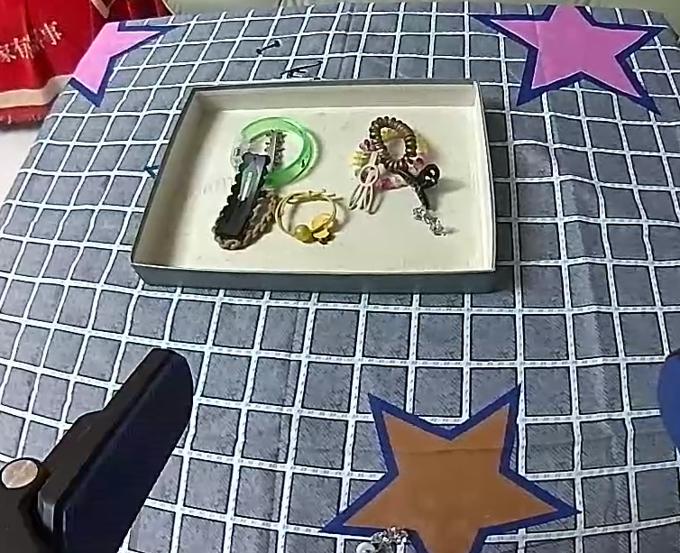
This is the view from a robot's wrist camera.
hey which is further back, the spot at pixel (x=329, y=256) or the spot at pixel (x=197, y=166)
The spot at pixel (x=197, y=166)
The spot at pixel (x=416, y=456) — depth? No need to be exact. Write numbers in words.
Thirty-six centimetres
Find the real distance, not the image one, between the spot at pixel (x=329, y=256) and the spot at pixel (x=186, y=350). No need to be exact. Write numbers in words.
Fourteen centimetres
